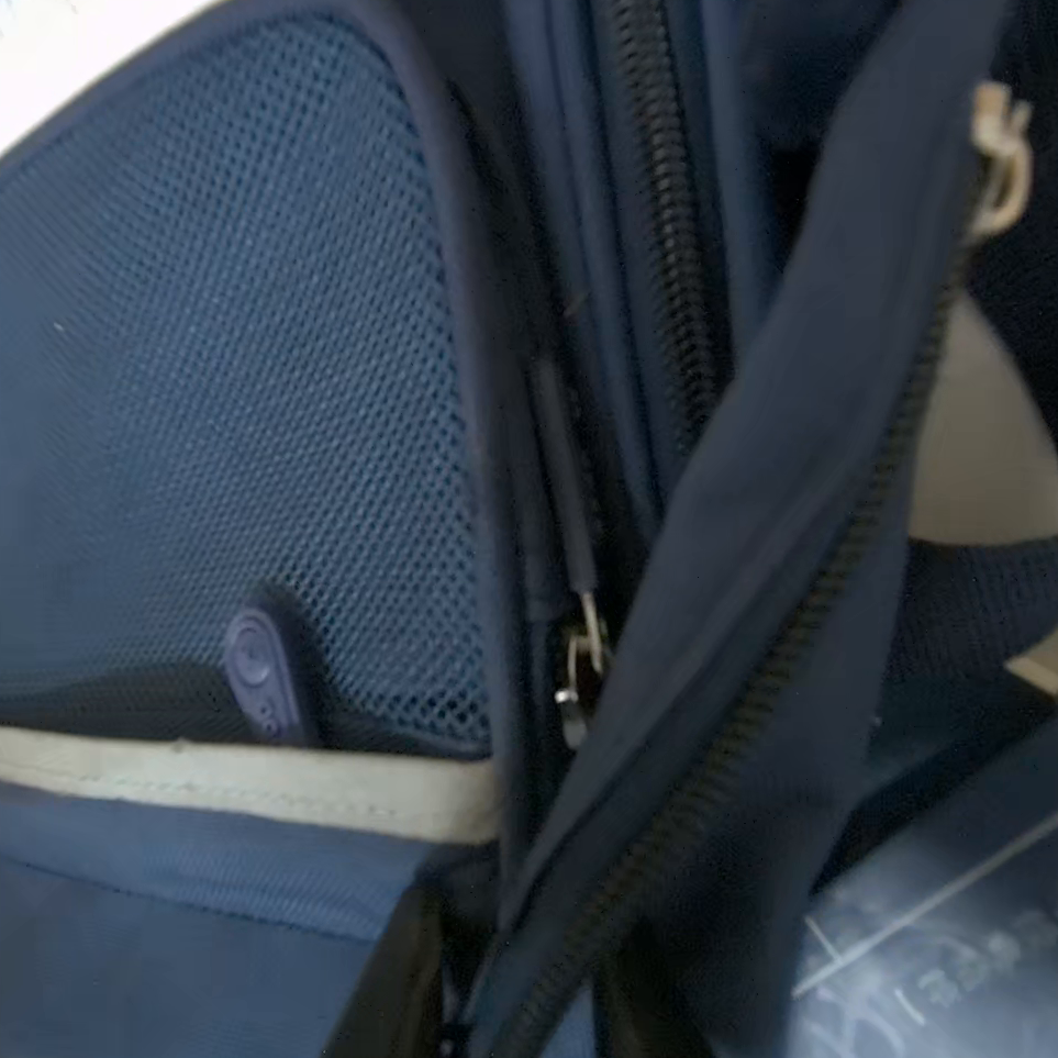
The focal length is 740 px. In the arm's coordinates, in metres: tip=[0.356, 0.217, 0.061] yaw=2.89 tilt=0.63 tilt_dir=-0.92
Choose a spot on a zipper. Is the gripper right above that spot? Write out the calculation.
Zipper: at (621, 0)
Spot straight below the gripper: (508, 931)
Gap right in the picture ≈ 0.012 m
Gap up in the picture ≈ 0.104 m
Picture right, in the arm's axes = (cos(yaw), sin(yaw)) = (cos(2.89), sin(2.89)) = (-0.969, 0.249)
Picture up, in the arm's axes = (-sin(yaw), cos(yaw)) = (-0.249, -0.969)
Move = gap right × picture right + gap up × picture up = 0.012 × (-0.969, 0.249) + 0.104 × (-0.249, -0.969) = (-0.038, -0.098) m
New position = tip + move = (0.356, 0.217) + (-0.038, -0.098) = (0.318, 0.119) m
Distance to move = √((-0.038)² + (-0.098)²) = 0.105 m
Lined up (within 0.02 m)? 0.105 ≥ 0.02, so no
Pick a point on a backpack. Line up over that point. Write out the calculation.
Backpack: at (321, 425)
Spot straight below the gripper: (508, 931)
Gap right in the picture ≈ -0.028 m
Gap up in the picture ≈ 0.061 m
Picture right, in the arm's axes = (cos(yaw), sin(yaw)) = (cos(2.89), sin(2.89)) = (-0.969, 0.249)
Picture up, in the arm's axes = (-sin(yaw), cos(yaw)) = (-0.249, -0.969)
Move = gap right × picture right + gap up × picture up = -0.028 × (-0.969, 0.249) + 0.061 × (-0.249, -0.969) = (0.012, -0.066) m
New position = tip + move = (0.356, 0.217) + (0.012, -0.066) = (0.368, 0.151) m
Distance to move = √(0.012² + (-0.066)²) = 0.067 m
Lined up already (within 0.02 m)? 0.067 ≥ 0.02, so no
